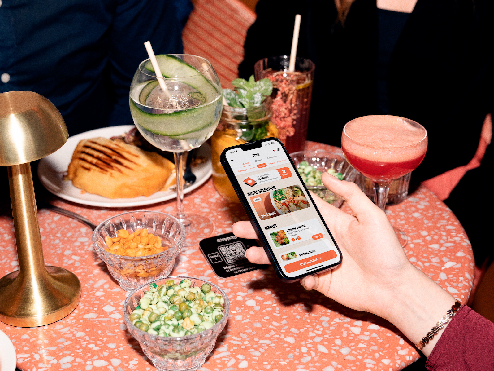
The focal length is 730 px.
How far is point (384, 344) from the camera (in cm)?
70.9
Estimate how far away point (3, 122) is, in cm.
63.8
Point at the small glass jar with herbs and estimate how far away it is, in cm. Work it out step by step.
Location: (240, 125)
Edges: (217, 190), (261, 79)
Size in pixels = sqrt((261 - 217)**2 + (190 - 79)**2) = 119 px
Real size ~ 13.9 cm
Depth = focal length * real size / size in pixels = 730 * 13.9 / 119 = 85.3 cm
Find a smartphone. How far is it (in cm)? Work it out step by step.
Location: (280, 208)
Edges: (243, 144), (316, 273)
Size in pixels = sqrt((316 - 243)**2 + (273 - 144)**2) = 148 px
Real size ~ 15.1 cm
Depth = focal length * real size / size in pixels = 730 * 15.1 / 148 = 74.5 cm
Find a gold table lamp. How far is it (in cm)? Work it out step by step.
Location: (14, 150)
Edges: (9, 92), (38, 325)
Size in pixels = sqrt((38 - 9)**2 + (325 - 92)**2) = 235 px
Real size ~ 22.4 cm
Depth = focal length * real size / size in pixels = 730 * 22.4 / 235 = 69.6 cm
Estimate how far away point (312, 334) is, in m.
0.716
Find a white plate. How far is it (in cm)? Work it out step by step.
Location: (73, 194)
Edges: (37, 170), (208, 178)
Size in pixels = sqrt((208 - 37)**2 + (178 - 170)**2) = 171 px
Real size ~ 22.0 cm
Depth = focal length * real size / size in pixels = 730 * 22.0 / 171 = 93.9 cm
